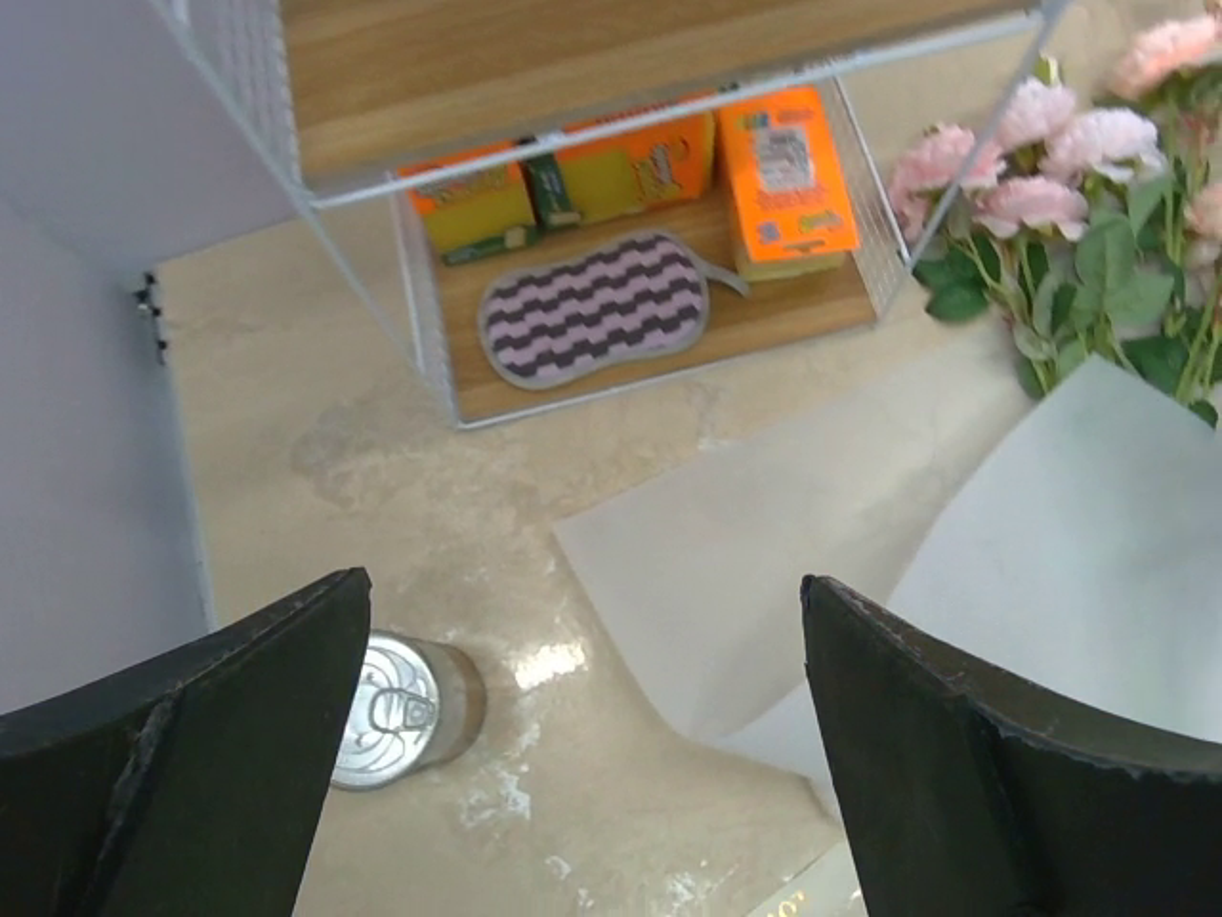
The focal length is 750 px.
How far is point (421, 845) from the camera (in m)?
0.44
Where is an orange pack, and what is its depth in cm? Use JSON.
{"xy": [795, 220], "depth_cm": 47.3}
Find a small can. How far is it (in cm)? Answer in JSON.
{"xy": [422, 698], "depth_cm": 35.7}
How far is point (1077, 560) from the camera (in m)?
0.46
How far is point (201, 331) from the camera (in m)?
0.54
